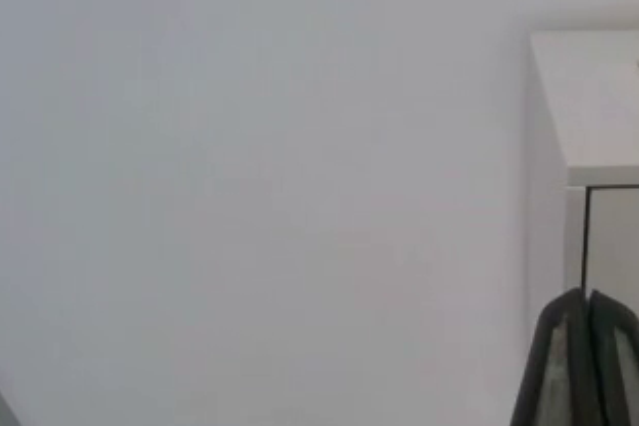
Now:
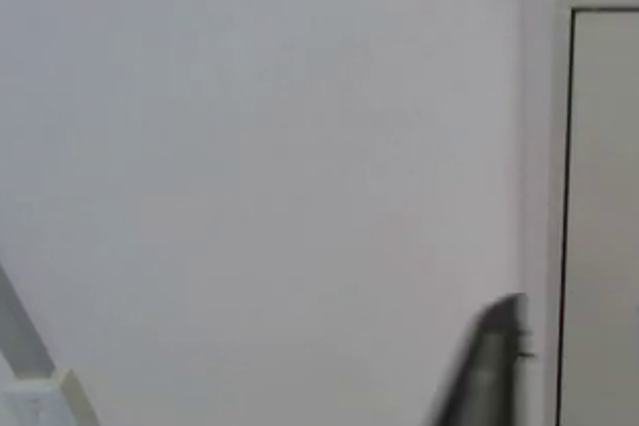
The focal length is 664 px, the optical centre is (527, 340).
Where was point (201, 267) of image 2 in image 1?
[191, 360]
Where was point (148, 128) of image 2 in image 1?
[134, 226]
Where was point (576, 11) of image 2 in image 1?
[592, 188]
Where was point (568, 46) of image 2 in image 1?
[582, 222]
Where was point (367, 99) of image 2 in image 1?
[365, 196]
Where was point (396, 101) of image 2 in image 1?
[395, 198]
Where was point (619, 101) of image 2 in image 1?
out of view
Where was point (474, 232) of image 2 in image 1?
[477, 326]
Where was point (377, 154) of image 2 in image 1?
[376, 250]
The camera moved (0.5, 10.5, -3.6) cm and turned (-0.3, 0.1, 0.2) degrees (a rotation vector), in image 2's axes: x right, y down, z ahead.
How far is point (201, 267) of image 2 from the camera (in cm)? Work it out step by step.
In image 1: (191, 360)
Lens distortion: small
With the camera's turn undone = (191, 360) rotated by (0.3, -0.1, -0.2) degrees = (190, 358)
Parallax in y = 358 - 267 = 91 px
Pixels from centre = 358 - 340 = 18 px
Depth = (focal length * move down - pixels from centre * move ahead) / parallax = (664 * 10.5 - 18 * (-3.6)) / 91 = (6972 - (-64.8)) / 91 = 7036.8 / 91 = 77.3 cm
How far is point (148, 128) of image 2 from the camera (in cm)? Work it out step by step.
In image 1: (134, 226)
Lens distortion: small
With the camera's turn undone = (134, 226) rotated by (0.3, -0.1, -0.2) degrees = (132, 224)
Parallax in y = 224 - 128 = 96 px
Pixels from centre = 224 - 340 = -116 px
Depth = (focal length * move down - pixels from centre * move ahead) / parallax = (664 * 10.5 - (-116) * (-3.6)) / 96 = (6972 - 417.6) / 96 = 6554.4 / 96 = 68.3 cm
